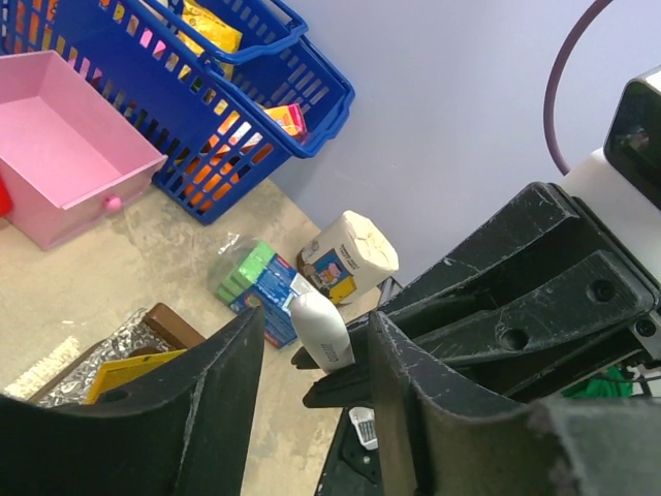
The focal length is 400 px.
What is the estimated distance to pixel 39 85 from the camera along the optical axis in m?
0.472

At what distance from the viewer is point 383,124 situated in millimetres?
672

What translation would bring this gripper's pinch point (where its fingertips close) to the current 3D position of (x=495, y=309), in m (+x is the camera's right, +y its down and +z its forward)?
(0.072, -0.001, 0.013)

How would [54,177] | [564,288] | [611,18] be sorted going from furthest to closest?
[611,18] > [54,177] > [564,288]

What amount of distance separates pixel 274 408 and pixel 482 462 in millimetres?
488

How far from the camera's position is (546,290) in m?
0.143

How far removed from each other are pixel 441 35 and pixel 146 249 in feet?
1.647

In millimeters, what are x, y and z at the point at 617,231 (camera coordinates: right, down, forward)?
(106, -7, 151)

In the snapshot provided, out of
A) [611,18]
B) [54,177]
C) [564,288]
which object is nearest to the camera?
[564,288]

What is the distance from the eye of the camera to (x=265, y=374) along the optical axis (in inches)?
19.88

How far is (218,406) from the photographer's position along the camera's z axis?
80mm

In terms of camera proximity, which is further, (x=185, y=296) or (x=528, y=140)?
(x=528, y=140)

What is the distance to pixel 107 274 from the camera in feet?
1.422

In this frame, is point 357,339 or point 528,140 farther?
point 528,140

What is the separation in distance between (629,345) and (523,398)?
47mm

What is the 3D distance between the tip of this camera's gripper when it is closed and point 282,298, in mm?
359

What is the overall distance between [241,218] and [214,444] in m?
0.568

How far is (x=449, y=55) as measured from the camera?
23.23 inches

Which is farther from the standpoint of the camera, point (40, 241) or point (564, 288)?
point (40, 241)

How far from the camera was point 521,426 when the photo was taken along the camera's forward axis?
3.3cm

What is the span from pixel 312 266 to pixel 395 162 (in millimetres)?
239

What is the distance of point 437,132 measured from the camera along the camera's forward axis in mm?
654

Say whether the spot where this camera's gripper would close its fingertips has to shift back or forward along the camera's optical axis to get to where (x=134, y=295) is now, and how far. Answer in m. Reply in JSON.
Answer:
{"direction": "forward", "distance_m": 0.293}

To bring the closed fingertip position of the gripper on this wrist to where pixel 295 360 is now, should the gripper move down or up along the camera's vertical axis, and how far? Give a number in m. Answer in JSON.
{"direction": "down", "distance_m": 0.019}

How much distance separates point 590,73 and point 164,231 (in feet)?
1.997

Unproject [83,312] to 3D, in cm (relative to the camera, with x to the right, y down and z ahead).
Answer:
(-25.2, 6.1, 39.6)

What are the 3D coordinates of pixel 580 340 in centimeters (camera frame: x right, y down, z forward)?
(9.0, 3.3, 14.8)
